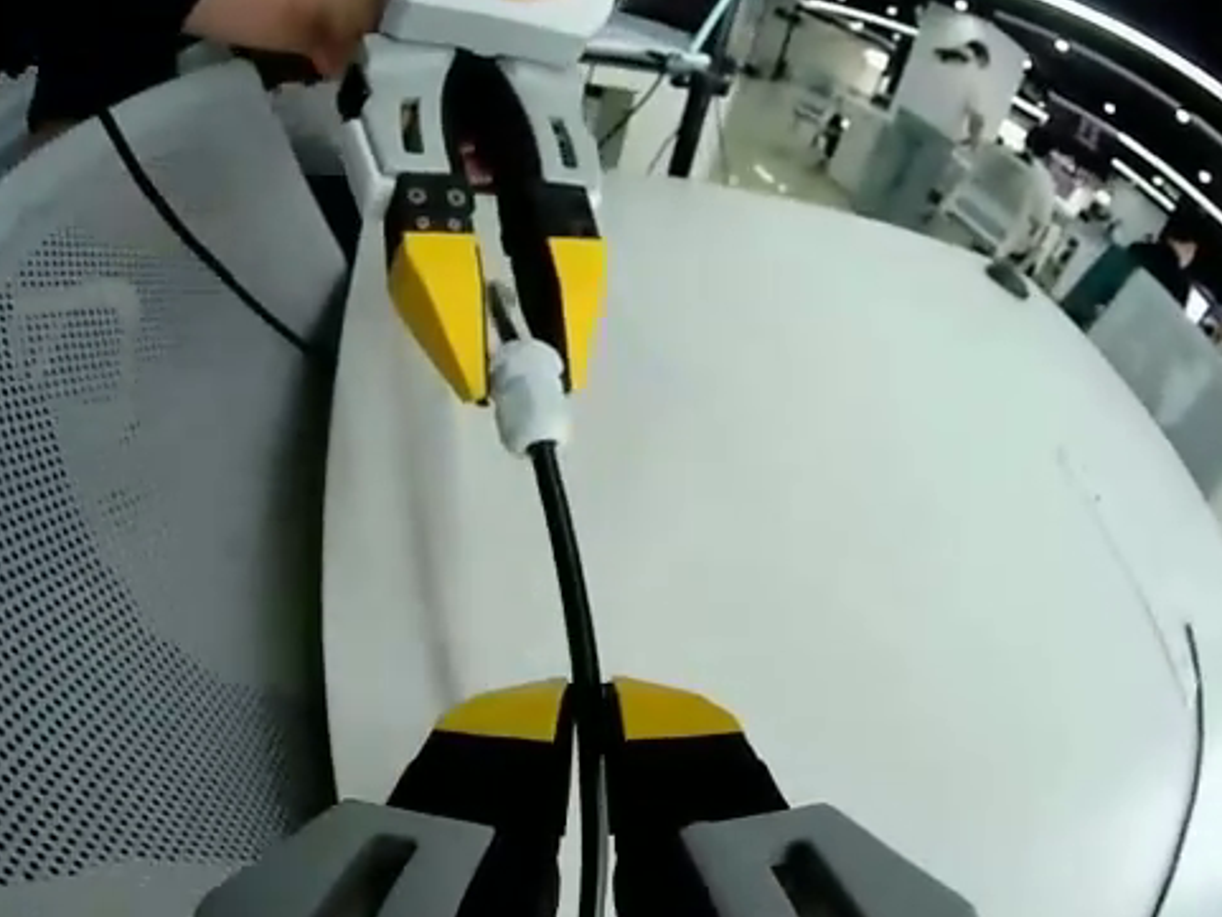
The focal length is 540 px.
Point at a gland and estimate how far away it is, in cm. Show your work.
Pixel: (527, 394)
Endpoints: (494, 403), (561, 388)
Size in the image = √((561 - 494)² + (403 - 388)²) = 69 px
Physical size ≈ 1.9 cm
Distance = focal length × physical size / size in the image = 540 × 1.9 / 69 = 14.9 cm
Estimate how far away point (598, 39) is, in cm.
45.7
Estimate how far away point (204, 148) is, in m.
0.20
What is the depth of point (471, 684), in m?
0.17
